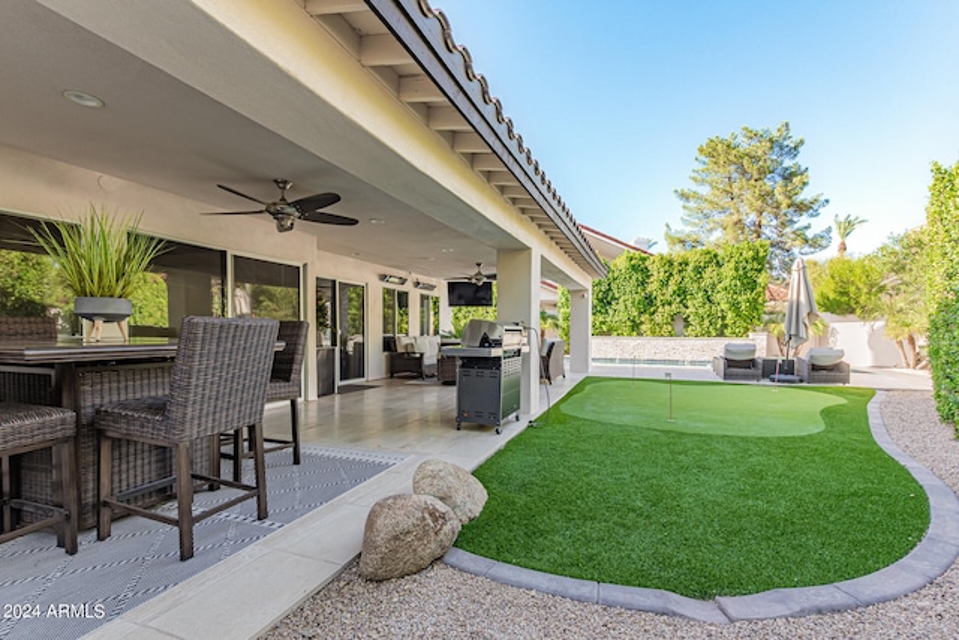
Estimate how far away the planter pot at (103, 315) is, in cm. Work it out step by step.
Opposite edges: (74, 313), (132, 313)
Physical span ≈ 32.8 cm
Apparent span = 132 - 74 = 58 px
Focal length ≈ 450 px
Depth = focal length · physical span / apparent span = 450 · 32.8 / 58 = 254.5 cm
